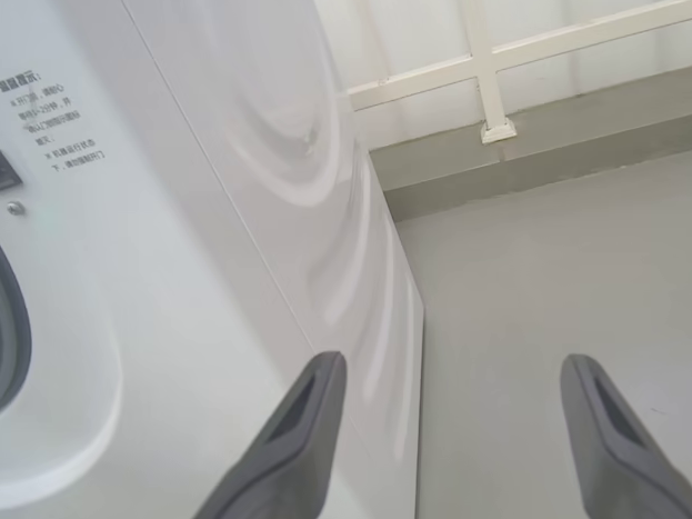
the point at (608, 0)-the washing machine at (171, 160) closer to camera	the washing machine at (171, 160)
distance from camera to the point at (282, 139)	46.4 cm
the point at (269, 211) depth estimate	40.6 cm
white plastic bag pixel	not in the image
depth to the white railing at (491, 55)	111.3 cm
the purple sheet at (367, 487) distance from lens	not found
